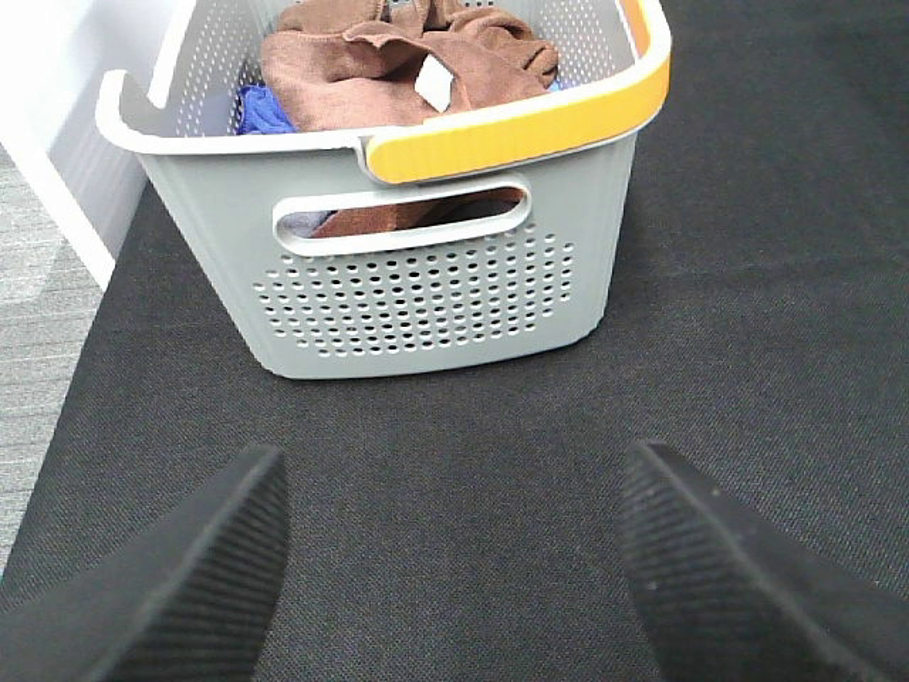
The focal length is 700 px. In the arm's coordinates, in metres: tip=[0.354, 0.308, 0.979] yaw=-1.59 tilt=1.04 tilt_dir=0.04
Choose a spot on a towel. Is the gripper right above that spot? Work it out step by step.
Towel: pixel (411, 64)
Spot straight below the gripper: below the image
Gap right in the image ≈ -0.043 m
Gap up in the image ≈ 0.413 m
Image right, in the arm's axes = (cos(yaw), sin(yaw)) = (cos(-1.59), sin(-1.59)) = (-0.019, -1.000)
Image up, in the arm's axes = (-sin(yaw), cos(yaw)) = (1.000, -0.019)
Move = gap right × image right + gap up × image up = -0.043 × (-0.019, -1.000) + 0.413 × (1.000, -0.019) = (0.414, 0.035) m
Target = tip + move = (0.354, 0.308) + (0.414, 0.035) = (0.768, 0.343) m
Distance to move = √(0.414² + 0.035²) = 0.415 m
Lined up (within 0.02 m)? 0.415 ≥ 0.02, so no
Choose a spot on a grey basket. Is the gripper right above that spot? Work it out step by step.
Grey basket: pixel (425, 311)
Spot straight below the gripper: below the image
Gap right in the image ≈ -0.028 m
Gap up in the image ≈ 0.192 m
Image right, in the arm's axes = (cos(yaw), sin(yaw)) = (cos(-1.59), sin(-1.59)) = (-0.019, -1.000)
Image up, in the arm's axes = (-sin(yaw), cos(yaw)) = (1.000, -0.019)
Move = gap right × image right + gap up × image up = -0.028 × (-0.019, -1.000) + 0.192 × (1.000, -0.019) = (0.193, 0.024) m
Target = tip + move = (0.354, 0.308) + (0.193, 0.024) = (0.547, 0.332) m
Distance to move = √(0.193² + 0.024²) = 0.194 m
Lined up (within 0.02 m)? 0.194 ≥ 0.02, so no
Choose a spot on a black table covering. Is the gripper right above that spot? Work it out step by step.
Black table covering: pixel (753, 283)
Spot straight below the gripper: below the image
Gap right in the image ≈ 0.181 m
Gap up in the image ≈ 0.256 m
Image right, in the arm's axes = (cos(yaw), sin(yaw)) = (cos(-1.59), sin(-1.59)) = (-0.019, -1.000)
Image up, in the arm's axes = (-sin(yaw), cos(yaw)) = (1.000, -0.019)
Move = gap right × image right + gap up × image up = 0.181 × (-0.019, -1.000) + 0.256 × (1.000, -0.019) = (0.253, -0.186) m
Target = tip + move = (0.354, 0.308) + (0.253, -0.186) = (0.607, 0.122) m
Distance to move = √(0.253² + (-0.186)²) = 0.314 m
Lined up (within 0.02 m)? 0.314 ≥ 0.02, so no
